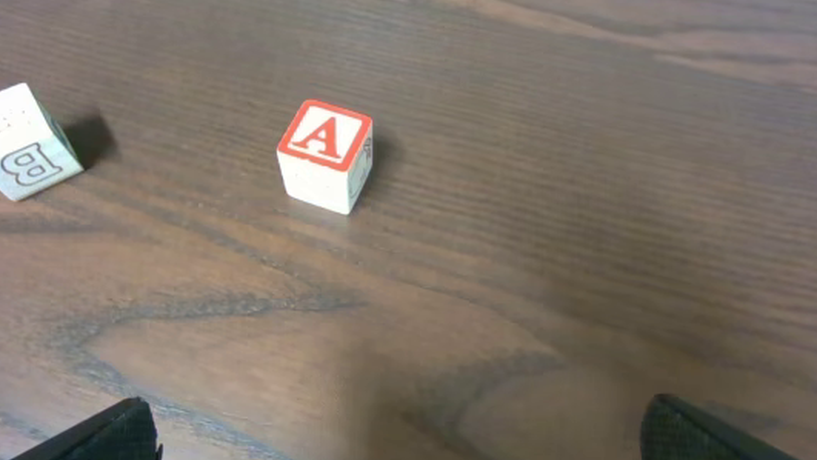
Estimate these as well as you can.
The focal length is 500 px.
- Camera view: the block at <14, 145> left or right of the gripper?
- left
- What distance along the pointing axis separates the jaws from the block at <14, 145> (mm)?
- 119 mm
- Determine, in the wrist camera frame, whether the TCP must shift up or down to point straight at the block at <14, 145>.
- up
